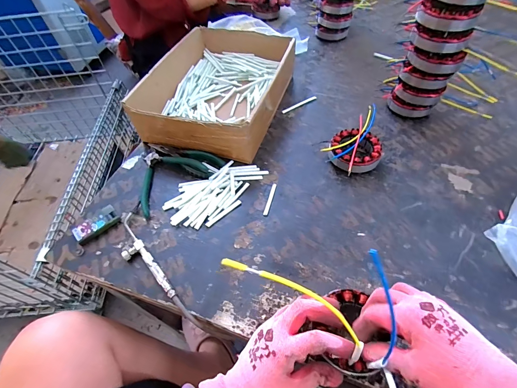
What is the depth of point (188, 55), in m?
0.545
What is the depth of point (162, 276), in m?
0.382
